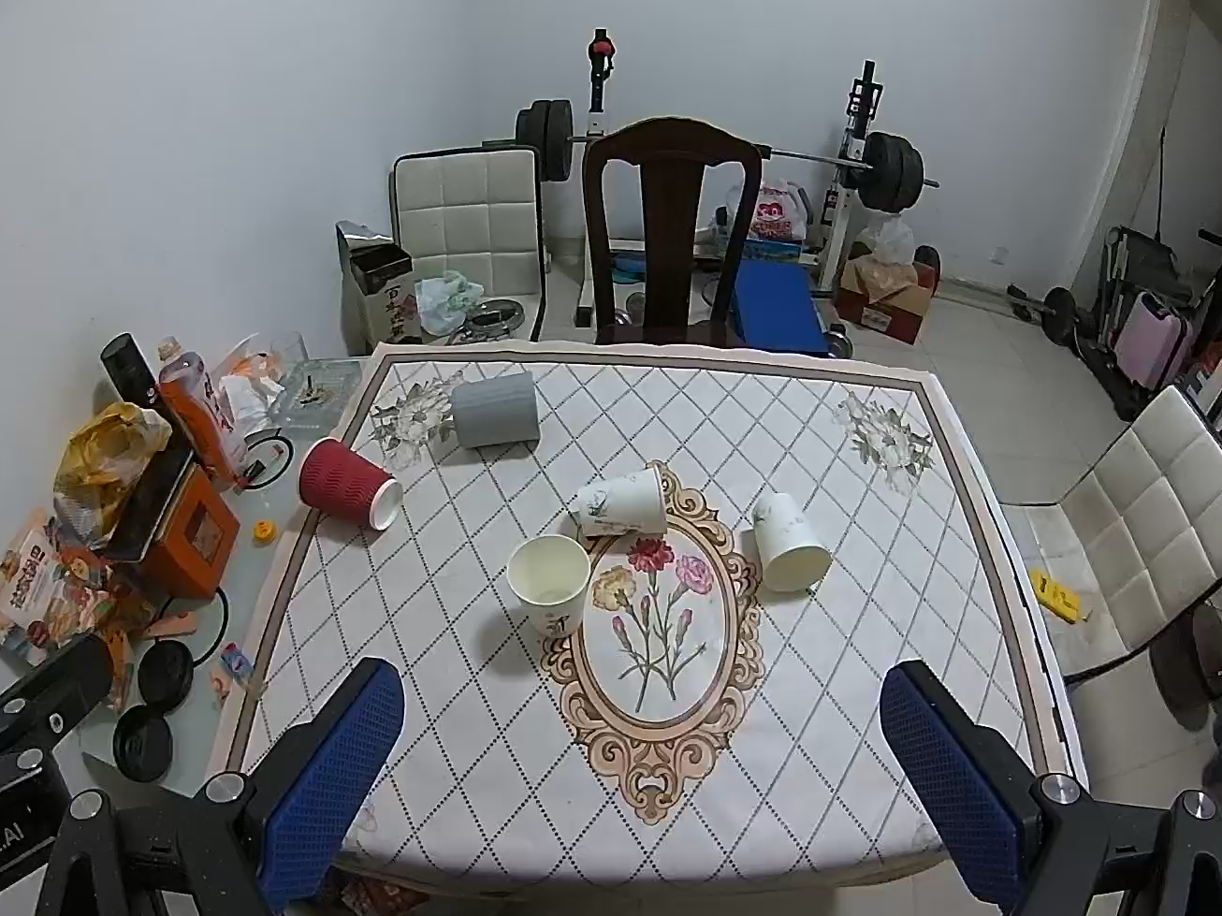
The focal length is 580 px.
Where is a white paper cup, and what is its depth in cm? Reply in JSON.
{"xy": [792, 558], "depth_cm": 55.8}
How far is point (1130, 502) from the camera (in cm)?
87.1
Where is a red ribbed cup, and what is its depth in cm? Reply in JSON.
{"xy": [341, 482], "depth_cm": 58.2}
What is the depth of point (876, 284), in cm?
205.2
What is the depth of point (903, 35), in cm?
160.9
